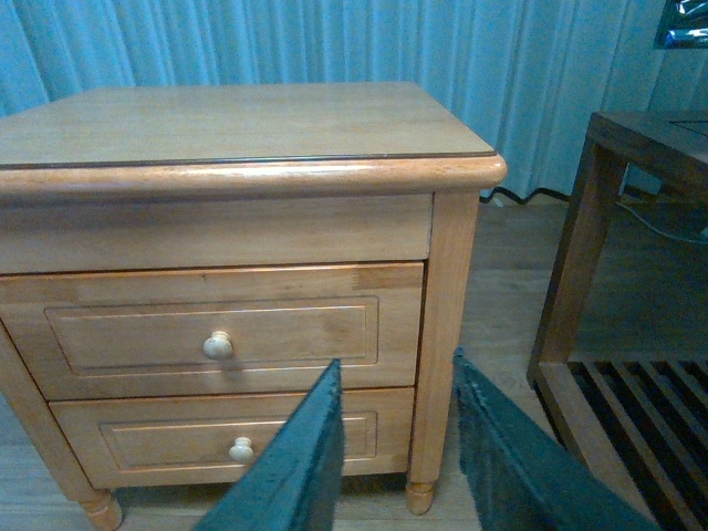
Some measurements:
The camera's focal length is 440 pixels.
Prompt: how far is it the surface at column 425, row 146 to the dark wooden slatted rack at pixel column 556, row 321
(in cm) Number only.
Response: 49.9

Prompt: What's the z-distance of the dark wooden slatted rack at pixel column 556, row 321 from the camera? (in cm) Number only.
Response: 72.1

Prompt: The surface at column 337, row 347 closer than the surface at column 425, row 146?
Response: no

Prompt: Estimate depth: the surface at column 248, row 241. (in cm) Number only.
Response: 35.8

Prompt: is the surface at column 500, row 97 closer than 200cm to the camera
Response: yes

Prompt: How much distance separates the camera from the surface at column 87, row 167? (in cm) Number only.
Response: 32.0

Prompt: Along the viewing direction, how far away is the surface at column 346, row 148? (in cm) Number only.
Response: 34.4

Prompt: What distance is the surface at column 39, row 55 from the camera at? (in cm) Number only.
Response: 118.0

